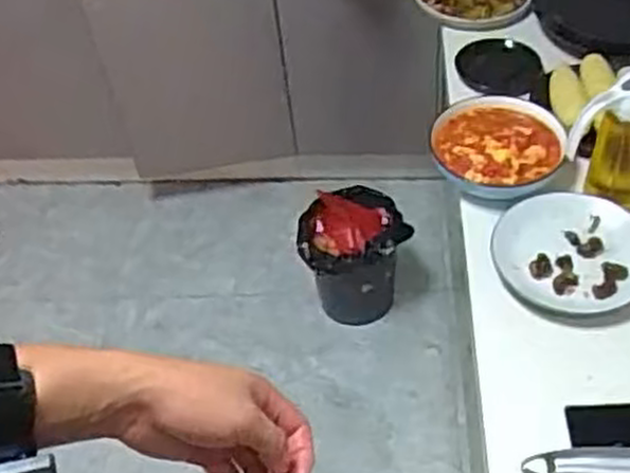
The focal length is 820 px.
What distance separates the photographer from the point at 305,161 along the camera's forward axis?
8.410 ft

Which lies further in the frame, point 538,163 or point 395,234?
point 395,234

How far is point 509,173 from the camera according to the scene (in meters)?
1.156

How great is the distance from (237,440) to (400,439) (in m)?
1.442

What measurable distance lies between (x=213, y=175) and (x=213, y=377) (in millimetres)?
2114

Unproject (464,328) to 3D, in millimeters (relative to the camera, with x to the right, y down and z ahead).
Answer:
(408, 251, 2214)

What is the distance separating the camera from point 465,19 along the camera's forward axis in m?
1.542

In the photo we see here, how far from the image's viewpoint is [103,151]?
267.8 centimetres

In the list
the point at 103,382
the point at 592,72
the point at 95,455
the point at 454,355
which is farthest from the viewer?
the point at 454,355

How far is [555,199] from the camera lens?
1.119 m

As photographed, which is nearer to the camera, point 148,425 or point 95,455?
point 148,425

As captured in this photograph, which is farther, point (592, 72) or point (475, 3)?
point (475, 3)

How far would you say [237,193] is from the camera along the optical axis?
8.725 ft

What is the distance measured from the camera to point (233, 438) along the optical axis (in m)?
0.585

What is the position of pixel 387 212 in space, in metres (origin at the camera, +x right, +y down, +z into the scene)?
(0.189, -0.064, 2.132)

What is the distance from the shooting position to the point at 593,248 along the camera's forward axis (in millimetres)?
1067

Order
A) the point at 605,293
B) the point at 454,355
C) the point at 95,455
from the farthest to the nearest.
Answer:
the point at 454,355 > the point at 95,455 > the point at 605,293

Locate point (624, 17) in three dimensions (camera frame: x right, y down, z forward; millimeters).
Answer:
(572, -406, 1466)

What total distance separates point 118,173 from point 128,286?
0.450 m

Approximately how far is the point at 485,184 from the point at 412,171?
4.744 feet

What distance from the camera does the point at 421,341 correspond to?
2.197 metres

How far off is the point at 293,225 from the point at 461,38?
1028 mm

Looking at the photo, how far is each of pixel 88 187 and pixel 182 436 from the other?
7.594 feet
